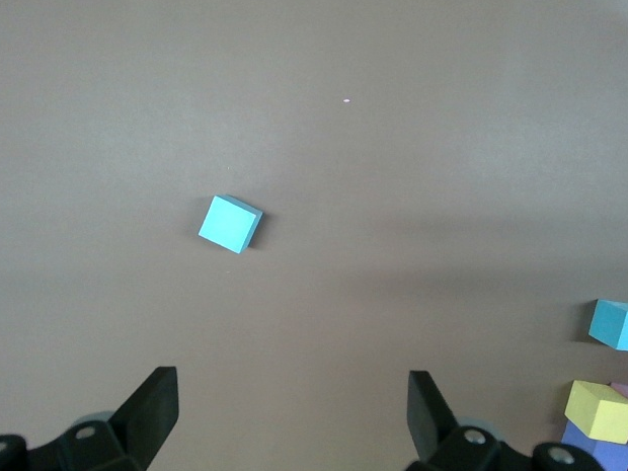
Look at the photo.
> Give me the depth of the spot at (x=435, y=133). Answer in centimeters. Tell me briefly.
Depth: 56.9 centimeters.
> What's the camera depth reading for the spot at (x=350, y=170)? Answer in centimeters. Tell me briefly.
That's 57.8 centimeters.
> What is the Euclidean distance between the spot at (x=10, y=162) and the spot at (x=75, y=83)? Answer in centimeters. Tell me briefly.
Roughly 15.4 centimeters.
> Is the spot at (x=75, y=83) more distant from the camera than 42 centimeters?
Yes.
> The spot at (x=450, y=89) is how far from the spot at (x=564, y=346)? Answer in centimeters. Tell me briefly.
Somewhere around 44.0 centimeters.
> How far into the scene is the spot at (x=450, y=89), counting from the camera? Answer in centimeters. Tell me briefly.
It's 56.0 centimeters away.
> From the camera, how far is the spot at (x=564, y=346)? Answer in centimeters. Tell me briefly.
The spot at (x=564, y=346) sits about 61.2 centimeters away.
